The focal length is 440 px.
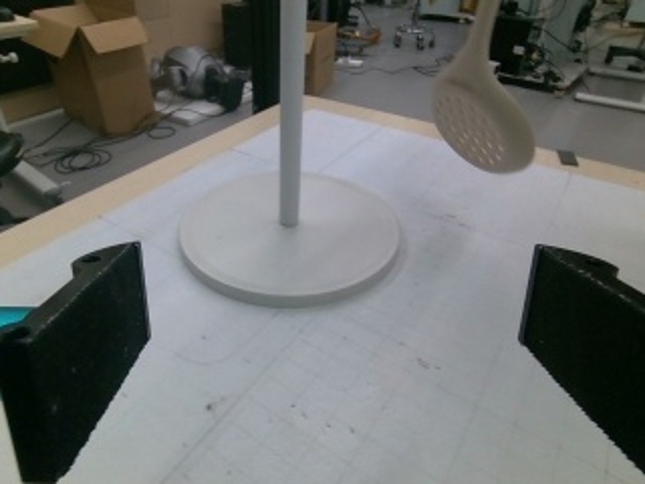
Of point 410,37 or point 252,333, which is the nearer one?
point 252,333

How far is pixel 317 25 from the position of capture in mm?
2590

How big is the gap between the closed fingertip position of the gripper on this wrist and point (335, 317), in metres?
0.231

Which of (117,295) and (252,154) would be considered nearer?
(117,295)

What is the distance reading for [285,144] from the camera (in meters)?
0.369

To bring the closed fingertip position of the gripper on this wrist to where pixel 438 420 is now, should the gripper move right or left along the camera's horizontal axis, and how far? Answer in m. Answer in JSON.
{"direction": "right", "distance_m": 0.070}

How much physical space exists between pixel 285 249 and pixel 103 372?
31.7 centimetres

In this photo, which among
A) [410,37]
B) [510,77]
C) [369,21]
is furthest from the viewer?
[369,21]

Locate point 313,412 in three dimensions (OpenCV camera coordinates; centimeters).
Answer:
(-0.6, 10.6, 27.3)

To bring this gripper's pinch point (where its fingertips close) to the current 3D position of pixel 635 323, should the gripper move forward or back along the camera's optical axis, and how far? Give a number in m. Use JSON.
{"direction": "back", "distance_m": 0.047}

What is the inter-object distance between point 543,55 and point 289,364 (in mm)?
3194

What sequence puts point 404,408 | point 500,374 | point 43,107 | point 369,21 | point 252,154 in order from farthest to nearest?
point 369,21 > point 43,107 > point 252,154 > point 500,374 > point 404,408

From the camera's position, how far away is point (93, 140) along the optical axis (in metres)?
2.022

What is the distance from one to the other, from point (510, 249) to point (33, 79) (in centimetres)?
252.2

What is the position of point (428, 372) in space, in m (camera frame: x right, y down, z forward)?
(0.071, 0.089, 0.304)

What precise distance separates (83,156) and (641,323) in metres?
2.180

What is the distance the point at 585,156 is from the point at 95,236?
7.465 ft

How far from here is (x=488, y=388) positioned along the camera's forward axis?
0.297 metres

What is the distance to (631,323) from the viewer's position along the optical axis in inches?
2.68

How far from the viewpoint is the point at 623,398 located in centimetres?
7.0

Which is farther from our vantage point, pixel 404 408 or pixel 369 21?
pixel 369 21

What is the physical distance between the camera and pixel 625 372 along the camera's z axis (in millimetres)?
69

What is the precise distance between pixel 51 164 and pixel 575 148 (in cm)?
241.8

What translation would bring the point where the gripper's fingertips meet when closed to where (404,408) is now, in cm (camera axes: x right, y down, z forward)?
(5.0, 9.8, 16.6)

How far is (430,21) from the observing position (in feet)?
14.025

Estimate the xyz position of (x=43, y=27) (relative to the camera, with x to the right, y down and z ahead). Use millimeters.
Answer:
(-1237, -951, 1836)

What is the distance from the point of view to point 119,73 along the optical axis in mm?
1952
